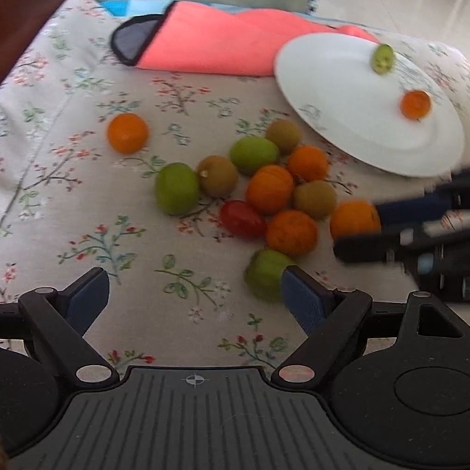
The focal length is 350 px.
Input: What's the 3D distance the round white ceramic plate at pixel (325,77) to the small orange fruit at pixel (354,217) in metres? Round it. Number only.
Output: 0.19
Input: What width must the gripper clear to close on the small green fruit at pixel (176,183) in metres? Round it. Number only.
Output: 0.03
Input: How far does the round white ceramic plate lie from the point of view of this shot in metres? Round it. Number only.
Output: 0.32
